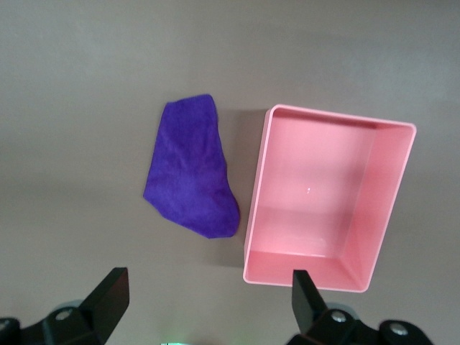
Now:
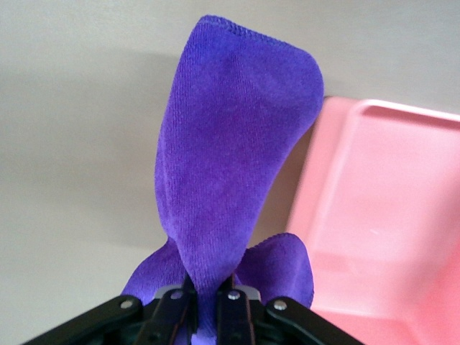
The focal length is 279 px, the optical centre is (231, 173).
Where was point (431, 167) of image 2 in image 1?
[333, 149]
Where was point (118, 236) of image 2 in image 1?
[144, 207]
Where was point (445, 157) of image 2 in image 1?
[339, 142]
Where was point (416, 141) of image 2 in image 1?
[320, 134]
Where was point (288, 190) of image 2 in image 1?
[250, 168]
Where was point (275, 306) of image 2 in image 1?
on the gripper
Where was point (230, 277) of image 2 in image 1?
on the gripper
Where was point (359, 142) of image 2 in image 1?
[288, 136]
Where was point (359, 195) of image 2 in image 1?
[293, 169]
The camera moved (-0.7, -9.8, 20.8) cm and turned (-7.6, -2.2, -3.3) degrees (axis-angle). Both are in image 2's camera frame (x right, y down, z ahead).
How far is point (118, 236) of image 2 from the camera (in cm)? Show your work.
In image 1: (144, 207)
Lens distortion: small
With the camera's turn undone = (144, 207) rotated by (7.6, 2.2, 3.3) degrees = (155, 165)
Disparity in y = 165 - 236 = -71 px
Pixels from centre = 165 - 173 = -8 px
Depth = (focal length · move down - pixels from centre · move ahead) / disparity = (279 · (-9.8) - (-8) · 20.8) / (-71) = (-2734.2 - (-166.4)) / (-71) = -2567.8 / (-71) = 36.2 cm
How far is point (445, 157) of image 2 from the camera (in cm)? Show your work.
In image 1: (339, 142)
Lens distortion: small
With the camera's turn undone = (339, 142) rotated by (7.6, 2.2, 3.3) degrees = (357, 110)
Disparity in x = 357 - 445 = -88 px
Pixels from centre = 357 - 231 = 126 px
Depth = (focal length · move right - pixels from centre · move ahead) / disparity = (279 · (-0.7) - 126 · 20.8) / (-88) = (-195.3 - 2620.8) / (-88) = -2816.1 / (-88) = 32.0 cm
